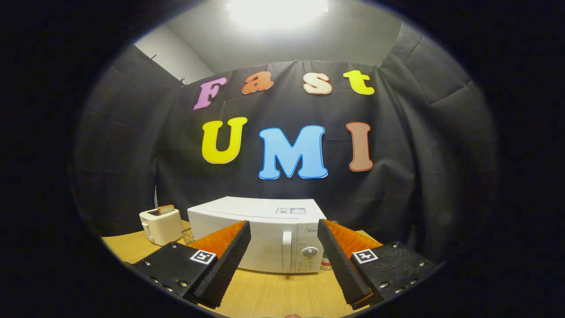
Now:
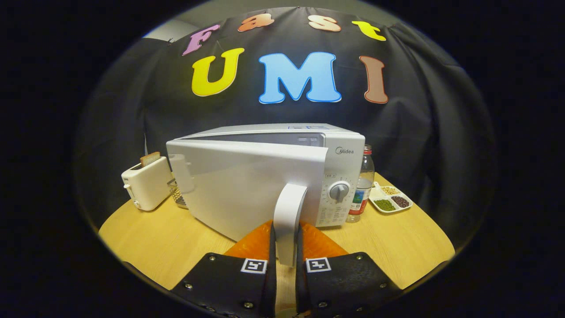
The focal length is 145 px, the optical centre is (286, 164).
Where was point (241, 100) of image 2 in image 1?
[244, 172]
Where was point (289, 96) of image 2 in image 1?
[284, 173]
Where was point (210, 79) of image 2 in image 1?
[218, 147]
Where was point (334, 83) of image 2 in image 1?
[322, 159]
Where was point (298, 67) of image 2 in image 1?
[292, 144]
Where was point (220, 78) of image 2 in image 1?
[227, 149]
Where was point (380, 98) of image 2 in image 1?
[364, 166]
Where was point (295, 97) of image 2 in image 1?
[289, 174]
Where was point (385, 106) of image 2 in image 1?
[370, 171]
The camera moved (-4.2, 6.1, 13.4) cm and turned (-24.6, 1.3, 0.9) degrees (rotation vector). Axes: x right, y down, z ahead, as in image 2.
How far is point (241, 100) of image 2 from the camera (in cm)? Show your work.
In image 1: (244, 172)
Lens distortion: too large to triangulate
Estimated depth ~ 56.2 cm
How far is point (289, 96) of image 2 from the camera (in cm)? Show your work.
In image 1: (284, 173)
Lens distortion: too large to triangulate
Estimated depth ~ 53.7 cm
